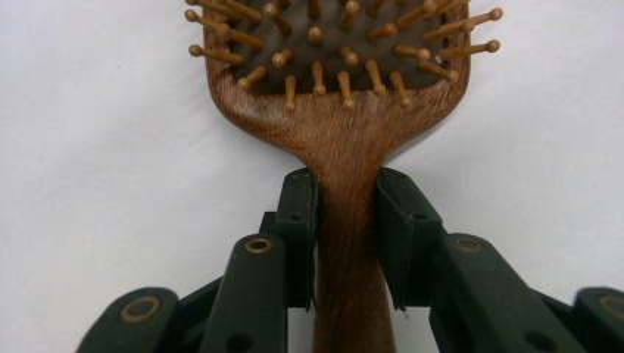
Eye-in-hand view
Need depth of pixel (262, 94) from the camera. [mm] 88 mm
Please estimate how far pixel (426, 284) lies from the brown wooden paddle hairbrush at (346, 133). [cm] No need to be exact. 4 cm
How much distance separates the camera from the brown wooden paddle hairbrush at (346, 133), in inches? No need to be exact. 3 in
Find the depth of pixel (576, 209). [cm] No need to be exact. 10 cm
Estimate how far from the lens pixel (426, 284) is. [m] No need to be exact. 0.07 m
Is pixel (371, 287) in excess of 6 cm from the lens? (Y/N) Y
